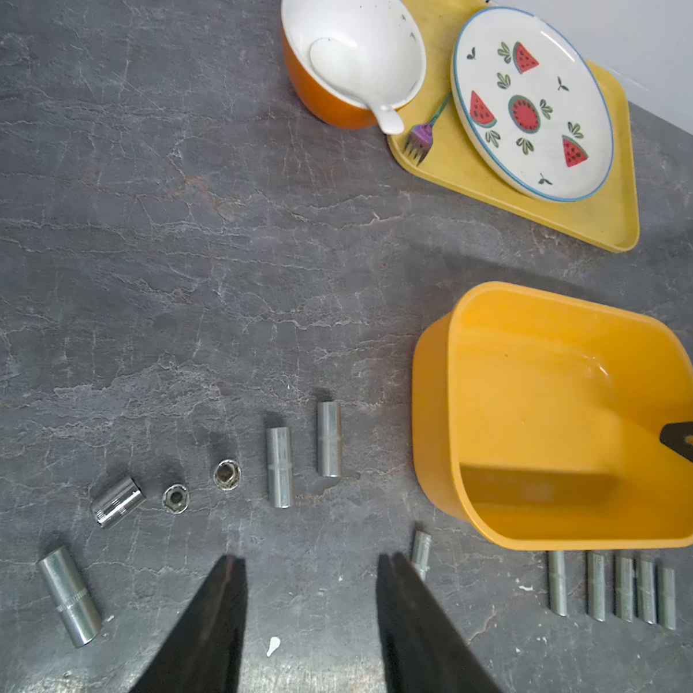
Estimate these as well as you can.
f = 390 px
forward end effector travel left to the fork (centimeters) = 33.1
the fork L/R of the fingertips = right
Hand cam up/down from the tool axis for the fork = up
